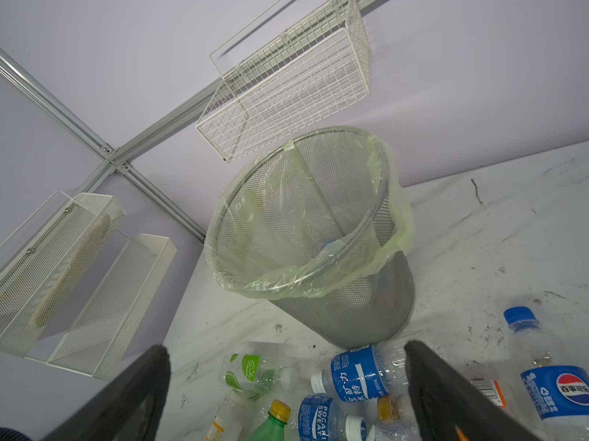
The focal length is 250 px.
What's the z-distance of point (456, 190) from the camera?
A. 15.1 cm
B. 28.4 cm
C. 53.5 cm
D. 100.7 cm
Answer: C
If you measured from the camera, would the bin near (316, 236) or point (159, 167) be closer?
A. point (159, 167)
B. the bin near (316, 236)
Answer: B
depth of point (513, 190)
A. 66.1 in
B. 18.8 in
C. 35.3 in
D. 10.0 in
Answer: B
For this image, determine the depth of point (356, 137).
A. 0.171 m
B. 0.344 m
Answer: B
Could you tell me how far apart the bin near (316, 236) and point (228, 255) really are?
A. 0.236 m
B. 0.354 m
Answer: A
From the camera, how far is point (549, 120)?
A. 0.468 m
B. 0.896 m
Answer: A
